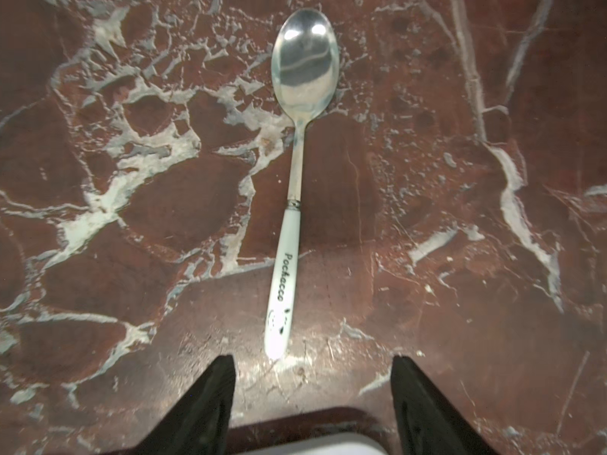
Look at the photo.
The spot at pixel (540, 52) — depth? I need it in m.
0.150m.
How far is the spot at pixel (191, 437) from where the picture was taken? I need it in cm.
6.3cm.
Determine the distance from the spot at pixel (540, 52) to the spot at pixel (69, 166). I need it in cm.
28.5cm.
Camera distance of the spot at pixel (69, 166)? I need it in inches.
5.8in.
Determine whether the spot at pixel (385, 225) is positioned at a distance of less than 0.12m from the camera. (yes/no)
No.
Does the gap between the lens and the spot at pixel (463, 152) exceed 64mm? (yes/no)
Yes.
